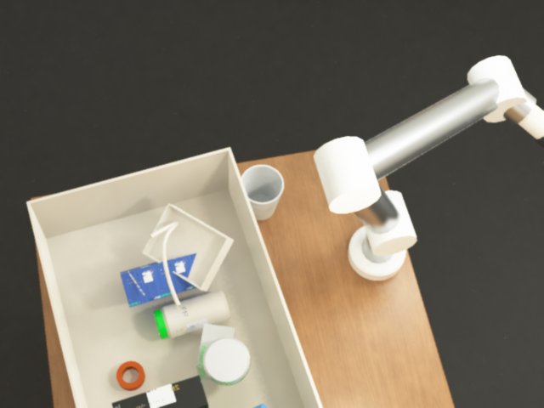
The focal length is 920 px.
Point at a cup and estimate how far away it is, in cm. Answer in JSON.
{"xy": [263, 189], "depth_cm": 191.7}
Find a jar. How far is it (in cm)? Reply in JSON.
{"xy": [192, 314], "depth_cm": 174.7}
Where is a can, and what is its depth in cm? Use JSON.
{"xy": [226, 360], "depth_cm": 164.7}
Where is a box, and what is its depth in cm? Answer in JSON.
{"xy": [156, 280], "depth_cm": 173.2}
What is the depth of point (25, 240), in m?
2.655
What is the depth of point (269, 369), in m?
1.770
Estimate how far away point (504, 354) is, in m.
2.567
